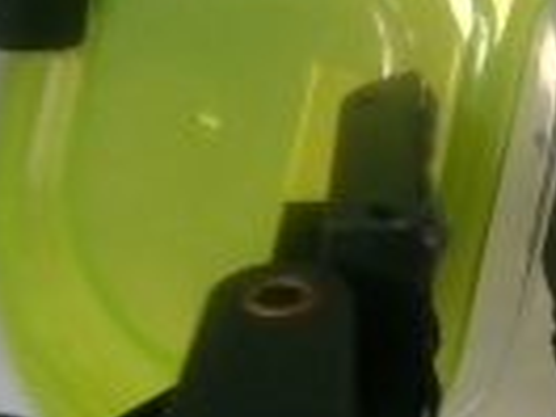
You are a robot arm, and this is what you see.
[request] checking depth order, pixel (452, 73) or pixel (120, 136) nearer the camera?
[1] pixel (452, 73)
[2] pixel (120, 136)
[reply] 1
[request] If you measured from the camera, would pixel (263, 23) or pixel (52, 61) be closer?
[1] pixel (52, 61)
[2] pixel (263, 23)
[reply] 2
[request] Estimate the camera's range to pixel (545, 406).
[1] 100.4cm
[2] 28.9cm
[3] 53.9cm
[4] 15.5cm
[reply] 4
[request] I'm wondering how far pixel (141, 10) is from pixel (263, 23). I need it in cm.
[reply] 2.4cm
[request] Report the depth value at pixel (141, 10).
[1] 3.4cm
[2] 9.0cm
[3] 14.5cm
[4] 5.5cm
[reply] 3
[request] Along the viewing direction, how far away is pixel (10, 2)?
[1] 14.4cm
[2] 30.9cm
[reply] 1
